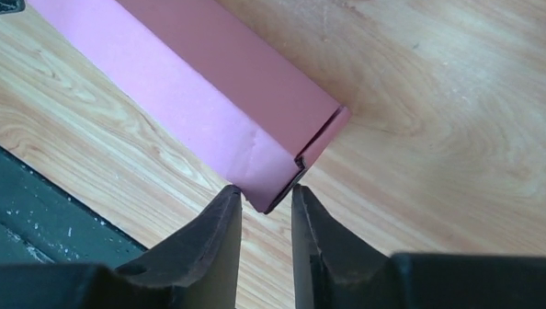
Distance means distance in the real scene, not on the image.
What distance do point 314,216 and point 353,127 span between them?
0.335 feet

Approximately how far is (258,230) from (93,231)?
13.3 cm

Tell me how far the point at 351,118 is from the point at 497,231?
0.293ft

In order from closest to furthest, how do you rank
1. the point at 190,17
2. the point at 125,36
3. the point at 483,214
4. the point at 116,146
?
the point at 125,36, the point at 190,17, the point at 483,214, the point at 116,146

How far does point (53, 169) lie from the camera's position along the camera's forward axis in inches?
11.17

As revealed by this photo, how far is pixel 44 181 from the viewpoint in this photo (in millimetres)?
290

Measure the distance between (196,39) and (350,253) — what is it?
103 millimetres

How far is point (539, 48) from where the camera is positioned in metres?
0.16

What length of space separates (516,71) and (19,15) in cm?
28.5

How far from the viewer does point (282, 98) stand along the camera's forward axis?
15.6 centimetres

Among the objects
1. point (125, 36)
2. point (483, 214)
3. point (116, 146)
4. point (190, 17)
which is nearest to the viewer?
point (125, 36)

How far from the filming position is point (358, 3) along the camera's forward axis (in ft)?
0.59

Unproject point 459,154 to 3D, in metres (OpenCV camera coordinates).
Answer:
(0.088, 0.000, 0.187)

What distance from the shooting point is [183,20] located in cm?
15.5

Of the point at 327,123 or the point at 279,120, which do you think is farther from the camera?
the point at 327,123

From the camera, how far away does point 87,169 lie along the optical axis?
272 mm

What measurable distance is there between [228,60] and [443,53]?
0.317 ft

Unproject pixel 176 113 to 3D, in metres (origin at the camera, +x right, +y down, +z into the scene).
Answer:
(-0.034, -0.014, 0.136)

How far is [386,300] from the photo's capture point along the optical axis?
37mm

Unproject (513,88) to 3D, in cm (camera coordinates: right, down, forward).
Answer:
(10.4, -2.9, 17.1)

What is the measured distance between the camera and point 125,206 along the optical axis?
0.888 ft

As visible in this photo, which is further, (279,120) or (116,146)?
(116,146)

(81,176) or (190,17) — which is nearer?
(190,17)
